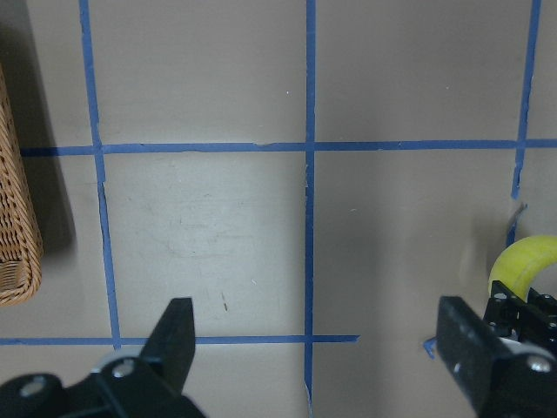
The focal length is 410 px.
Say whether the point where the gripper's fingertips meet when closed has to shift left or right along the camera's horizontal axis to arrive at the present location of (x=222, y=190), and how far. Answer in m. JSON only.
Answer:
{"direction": "left", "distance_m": 0.083}

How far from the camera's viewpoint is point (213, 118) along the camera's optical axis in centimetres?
44.6

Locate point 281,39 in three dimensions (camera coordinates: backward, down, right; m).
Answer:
(-0.429, -0.177, -0.004)

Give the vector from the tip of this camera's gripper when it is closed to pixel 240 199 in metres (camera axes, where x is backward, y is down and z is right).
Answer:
(-0.307, -0.047, -0.063)

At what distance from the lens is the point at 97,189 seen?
46.2 cm

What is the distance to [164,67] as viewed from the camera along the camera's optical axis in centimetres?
43.4

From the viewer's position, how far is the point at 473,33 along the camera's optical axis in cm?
42.8

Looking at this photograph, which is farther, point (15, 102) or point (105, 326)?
point (105, 326)

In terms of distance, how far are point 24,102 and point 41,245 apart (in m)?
0.156

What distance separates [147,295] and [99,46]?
28.4 centimetres

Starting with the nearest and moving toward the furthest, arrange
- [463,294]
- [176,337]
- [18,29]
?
[176,337], [18,29], [463,294]

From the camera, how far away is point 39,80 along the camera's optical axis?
43.5cm

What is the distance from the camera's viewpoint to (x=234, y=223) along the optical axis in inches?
18.59

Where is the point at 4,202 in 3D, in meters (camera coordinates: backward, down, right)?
(-0.426, -0.005, -0.295)

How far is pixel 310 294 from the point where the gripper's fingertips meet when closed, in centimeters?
34.0

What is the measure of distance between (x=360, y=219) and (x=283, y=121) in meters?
0.142

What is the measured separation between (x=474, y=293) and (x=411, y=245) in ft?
0.336

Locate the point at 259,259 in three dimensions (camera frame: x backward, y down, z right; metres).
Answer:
(-0.482, 0.061, -0.031)

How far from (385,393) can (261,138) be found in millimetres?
357

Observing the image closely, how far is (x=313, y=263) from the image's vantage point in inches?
19.04

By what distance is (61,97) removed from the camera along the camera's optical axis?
0.439 metres

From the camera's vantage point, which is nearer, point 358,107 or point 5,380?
point 358,107

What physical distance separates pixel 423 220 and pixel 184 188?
27.7 centimetres

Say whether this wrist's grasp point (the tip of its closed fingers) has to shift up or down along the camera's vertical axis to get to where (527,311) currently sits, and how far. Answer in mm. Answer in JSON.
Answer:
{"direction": "down", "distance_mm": 54}

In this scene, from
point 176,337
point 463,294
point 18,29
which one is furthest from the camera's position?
point 463,294

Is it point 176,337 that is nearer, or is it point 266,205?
point 176,337

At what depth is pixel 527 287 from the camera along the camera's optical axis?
1.356ft
